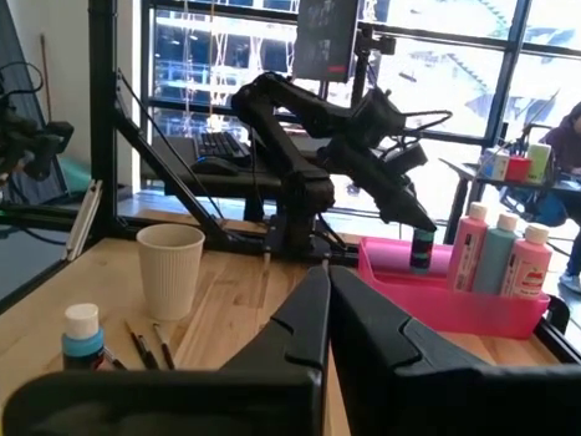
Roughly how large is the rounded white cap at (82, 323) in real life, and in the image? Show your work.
True size ~ 2.9 cm
Edge pixels: (82, 304), (82, 339)
Apparent size = 339 - 304 = 35 px
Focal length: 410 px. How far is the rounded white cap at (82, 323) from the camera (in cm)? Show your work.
Distance from the camera = focal length * true size / apparent size = 410 * 2.9 / 35 = 34.0 cm
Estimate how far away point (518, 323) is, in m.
0.562
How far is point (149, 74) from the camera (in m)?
3.471
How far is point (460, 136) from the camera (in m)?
3.524
